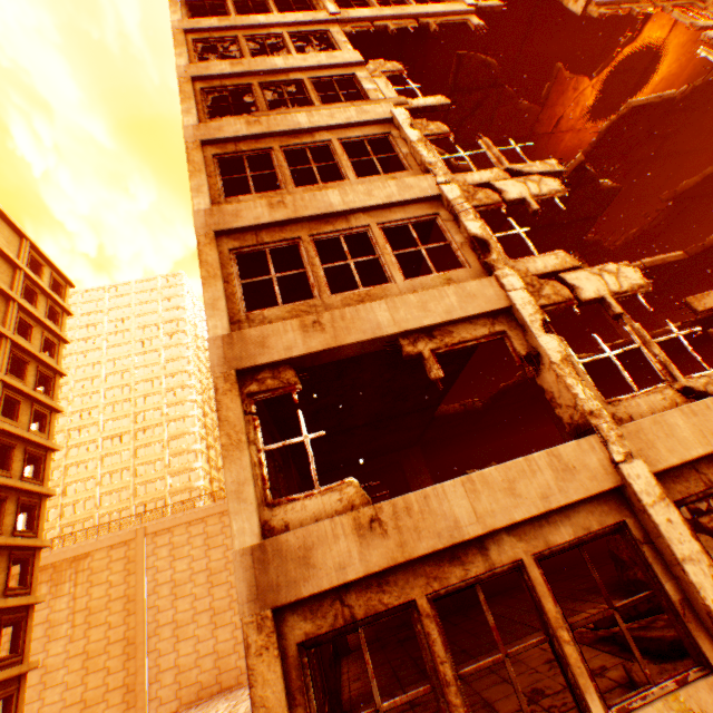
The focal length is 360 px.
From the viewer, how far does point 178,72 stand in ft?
31.0

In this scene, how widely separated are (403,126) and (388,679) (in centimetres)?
1286

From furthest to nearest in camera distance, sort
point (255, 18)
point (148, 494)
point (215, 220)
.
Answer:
point (148, 494) → point (255, 18) → point (215, 220)

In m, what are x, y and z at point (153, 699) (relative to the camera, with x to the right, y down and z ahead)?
(-20.75, 34.95, 36.38)

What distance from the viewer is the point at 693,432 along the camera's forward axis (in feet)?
16.5

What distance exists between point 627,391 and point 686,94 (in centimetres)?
1315

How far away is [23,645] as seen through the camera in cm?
1897

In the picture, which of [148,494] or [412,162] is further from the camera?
[148,494]

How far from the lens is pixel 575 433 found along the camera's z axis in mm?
5367

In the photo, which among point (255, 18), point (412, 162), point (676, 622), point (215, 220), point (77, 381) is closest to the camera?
point (676, 622)

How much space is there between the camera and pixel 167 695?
36531 millimetres

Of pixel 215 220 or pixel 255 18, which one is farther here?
pixel 255 18

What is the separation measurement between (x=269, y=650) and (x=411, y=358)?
407cm

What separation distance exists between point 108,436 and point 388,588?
68.9 metres

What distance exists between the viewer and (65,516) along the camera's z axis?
52469 mm

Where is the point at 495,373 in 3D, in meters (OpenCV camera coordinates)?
(7.56, 0.94, 19.44)

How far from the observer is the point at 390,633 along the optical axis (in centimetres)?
1212

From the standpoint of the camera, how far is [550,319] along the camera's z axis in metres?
15.5

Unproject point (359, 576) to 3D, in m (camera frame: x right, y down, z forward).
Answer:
(0.03, 2.49, 4.03)

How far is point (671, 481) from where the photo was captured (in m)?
4.82

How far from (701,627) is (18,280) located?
35439 millimetres

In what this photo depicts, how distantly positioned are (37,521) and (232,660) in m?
28.5

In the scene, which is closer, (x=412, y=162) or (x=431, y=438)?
(x=412, y=162)
